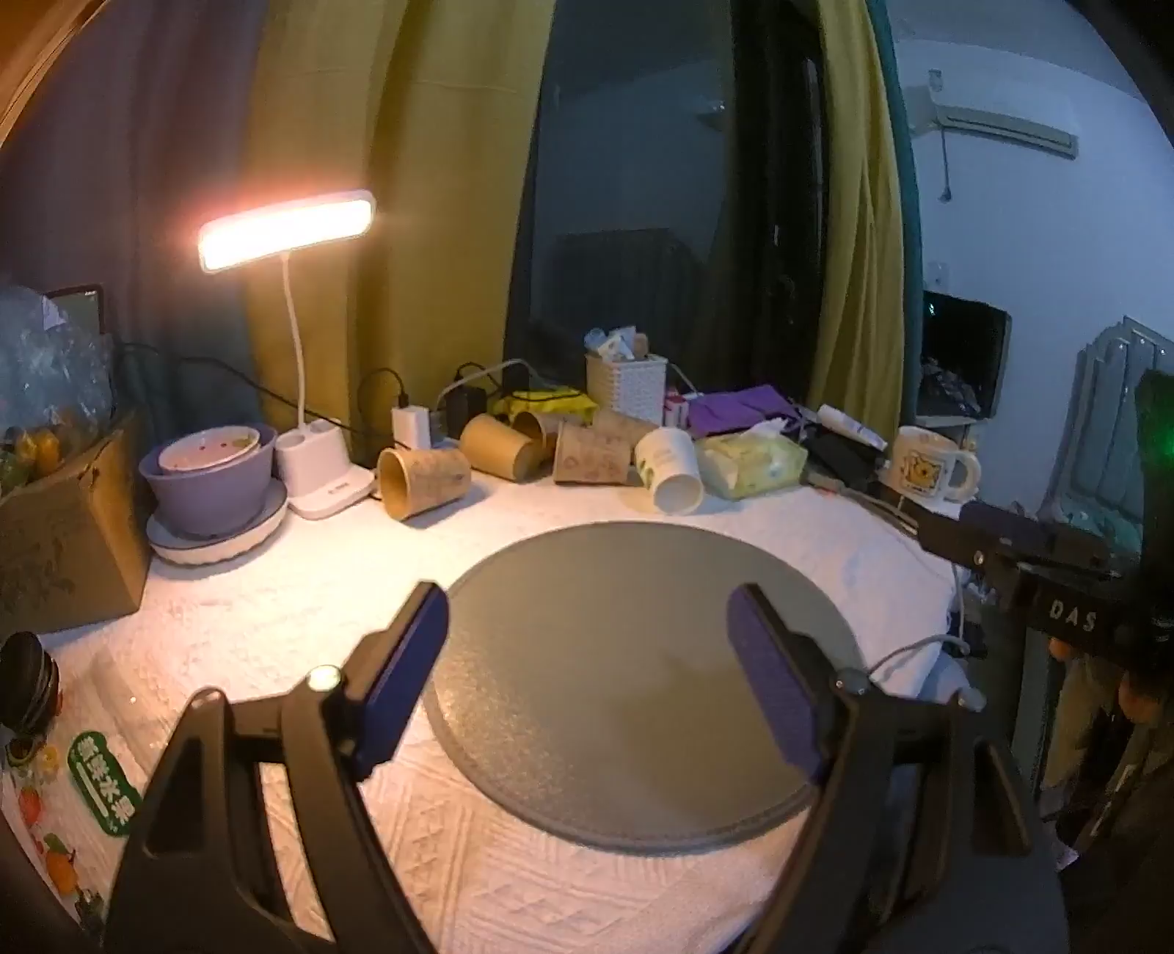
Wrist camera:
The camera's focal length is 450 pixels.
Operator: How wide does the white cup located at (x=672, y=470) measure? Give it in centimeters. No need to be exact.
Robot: 6
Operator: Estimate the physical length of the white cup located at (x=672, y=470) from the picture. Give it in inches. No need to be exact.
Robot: 4
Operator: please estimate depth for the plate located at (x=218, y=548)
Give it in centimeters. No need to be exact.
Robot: 31
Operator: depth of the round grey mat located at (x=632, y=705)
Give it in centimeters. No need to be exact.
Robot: 24
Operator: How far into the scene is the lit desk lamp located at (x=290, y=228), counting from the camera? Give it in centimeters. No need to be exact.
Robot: 26
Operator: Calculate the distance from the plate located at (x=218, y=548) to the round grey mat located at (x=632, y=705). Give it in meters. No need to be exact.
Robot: 0.37
